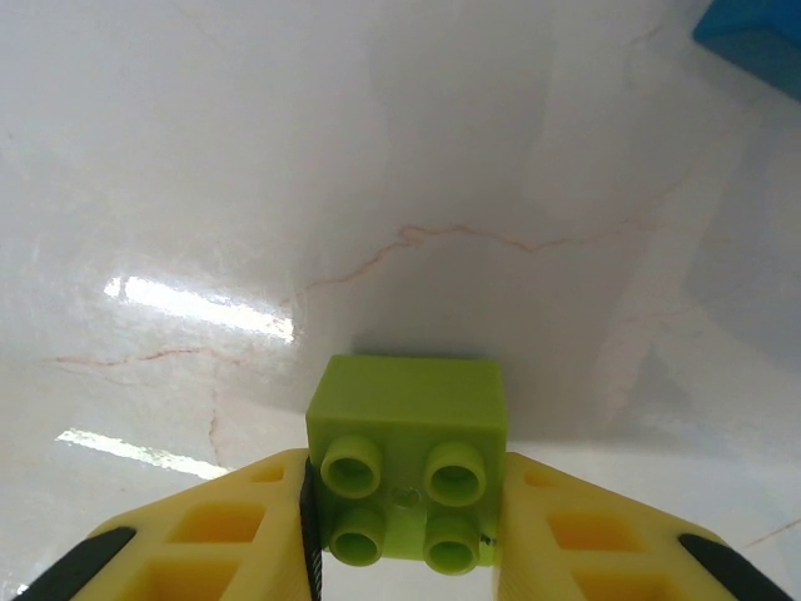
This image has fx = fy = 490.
Moving the small blue brick near x=755, y=34 which way, right or left, would make it less off-centre in the picture?
left
Sorting the small square lime-green plastic brick near x=407, y=432 and the small blue brick near x=755, y=34 by pixel x in ascending order, which comes first, the small square lime-green plastic brick near x=407, y=432 or the small blue brick near x=755, y=34?
the small square lime-green plastic brick
